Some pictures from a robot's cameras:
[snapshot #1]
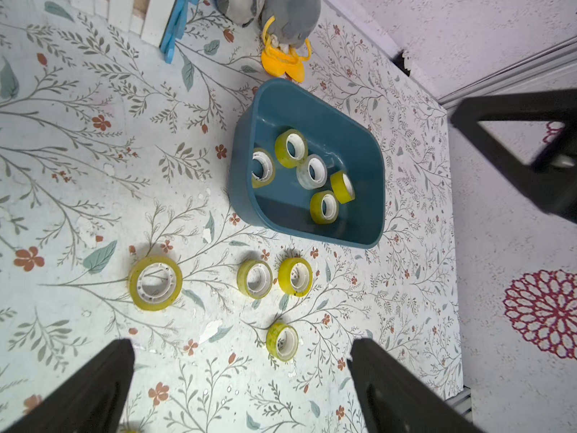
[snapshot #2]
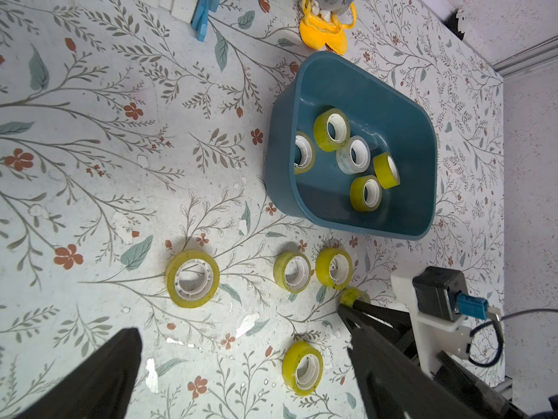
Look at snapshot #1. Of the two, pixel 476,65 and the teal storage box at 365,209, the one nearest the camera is the teal storage box at 365,209.
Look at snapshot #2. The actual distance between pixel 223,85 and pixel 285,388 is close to 13.3 inches.
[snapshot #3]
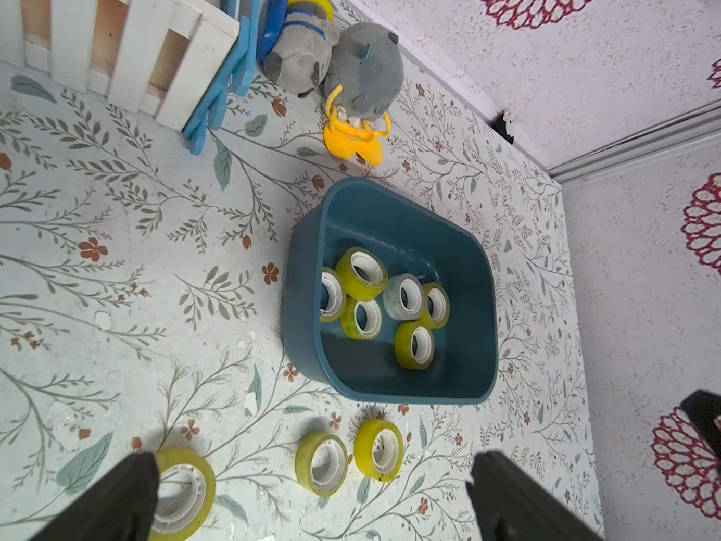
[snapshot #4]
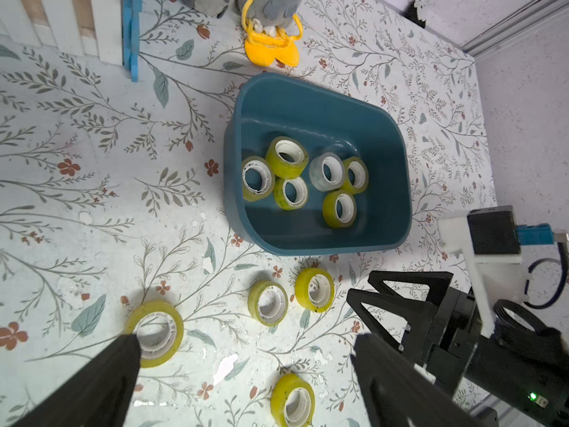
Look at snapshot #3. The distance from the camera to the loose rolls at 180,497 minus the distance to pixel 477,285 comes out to -8.2 inches.
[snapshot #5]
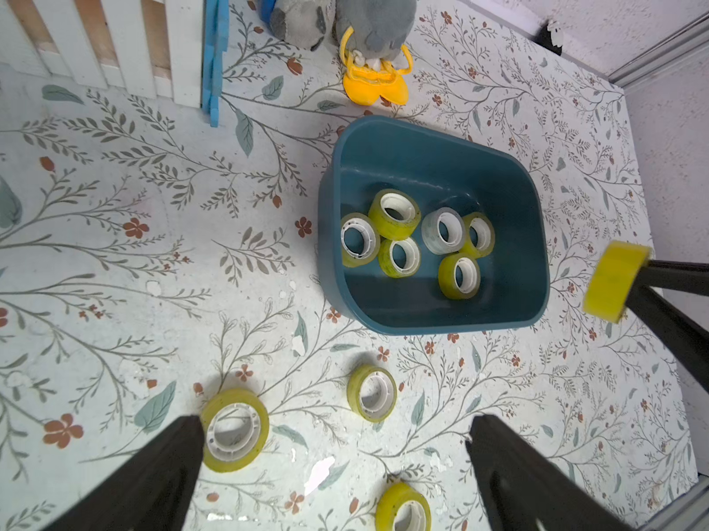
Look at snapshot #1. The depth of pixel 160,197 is 9.6 inches.
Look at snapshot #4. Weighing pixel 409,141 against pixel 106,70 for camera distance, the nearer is pixel 106,70.
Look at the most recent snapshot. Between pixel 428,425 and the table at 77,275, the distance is 12.7 inches.
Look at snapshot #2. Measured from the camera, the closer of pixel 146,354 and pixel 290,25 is pixel 146,354.
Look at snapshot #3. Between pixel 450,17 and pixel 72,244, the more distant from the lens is pixel 450,17.
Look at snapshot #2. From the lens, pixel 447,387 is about 9.0 inches away.
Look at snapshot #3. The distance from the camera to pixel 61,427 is 7.3 inches.
